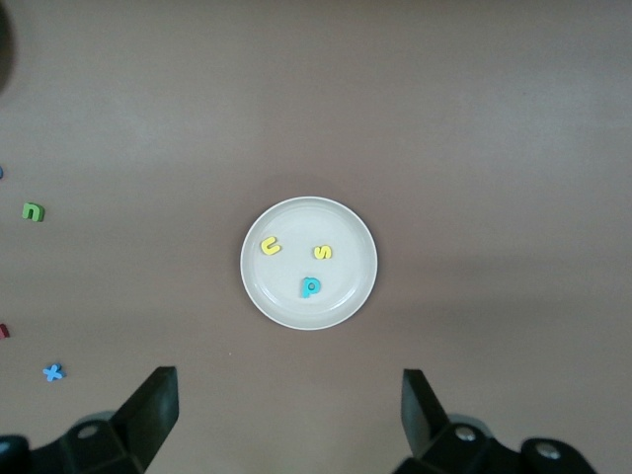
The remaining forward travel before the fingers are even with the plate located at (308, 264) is 16.0 inches.
